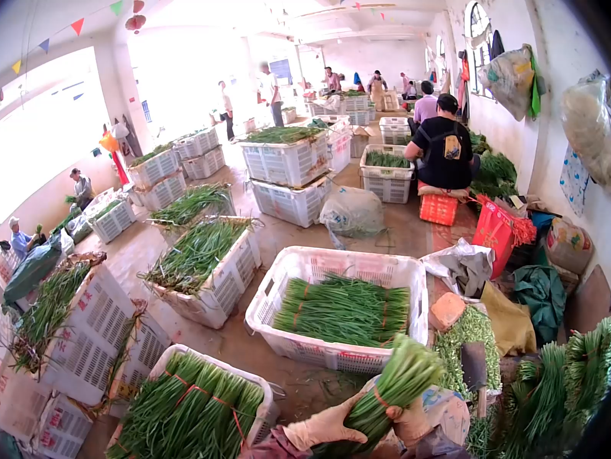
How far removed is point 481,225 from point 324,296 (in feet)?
3.681

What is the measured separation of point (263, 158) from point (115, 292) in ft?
4.498

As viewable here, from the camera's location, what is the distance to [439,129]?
1337 millimetres

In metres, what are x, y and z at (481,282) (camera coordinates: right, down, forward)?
(1.036, 0.300, 1.058)

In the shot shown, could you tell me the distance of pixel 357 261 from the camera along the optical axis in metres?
1.074

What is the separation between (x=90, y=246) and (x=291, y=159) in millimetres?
3132

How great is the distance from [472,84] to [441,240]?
3565mm

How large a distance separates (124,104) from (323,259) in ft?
14.650

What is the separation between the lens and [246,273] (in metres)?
1.398

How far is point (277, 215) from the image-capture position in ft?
6.576

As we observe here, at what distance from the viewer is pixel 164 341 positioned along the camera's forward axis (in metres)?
1.027

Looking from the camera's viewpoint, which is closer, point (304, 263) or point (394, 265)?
point (394, 265)

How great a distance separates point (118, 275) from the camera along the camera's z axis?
173.5cm

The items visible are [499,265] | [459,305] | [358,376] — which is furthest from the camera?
[499,265]

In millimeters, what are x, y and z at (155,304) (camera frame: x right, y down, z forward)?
(-1070, 544, 1371)

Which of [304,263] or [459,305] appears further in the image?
[304,263]

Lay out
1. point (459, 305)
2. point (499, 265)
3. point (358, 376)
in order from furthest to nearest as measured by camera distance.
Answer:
point (499, 265) → point (358, 376) → point (459, 305)

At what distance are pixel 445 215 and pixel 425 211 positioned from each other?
0.598 ft

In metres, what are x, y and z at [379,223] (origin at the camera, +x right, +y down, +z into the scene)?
(0.573, -0.044, 1.746)

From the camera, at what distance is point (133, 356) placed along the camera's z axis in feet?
2.406

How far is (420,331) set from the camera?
0.709 metres

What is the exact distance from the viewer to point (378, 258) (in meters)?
1.034

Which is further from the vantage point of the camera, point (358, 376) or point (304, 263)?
point (304, 263)
